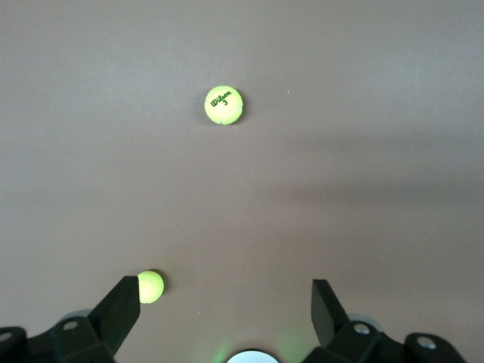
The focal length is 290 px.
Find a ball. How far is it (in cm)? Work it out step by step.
Pixel: (224, 103)
Opposite edges: (223, 85), (223, 124)
Span in pixels = 124 − 85 = 39 px
Real span ≈ 6.6 cm
Distance from the camera = focal length × real span ÷ span in pixels = 290 × 6.6 ÷ 39 = 49.1 cm
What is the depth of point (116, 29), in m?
0.540
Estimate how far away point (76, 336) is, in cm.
10.5
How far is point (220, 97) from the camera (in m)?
0.505
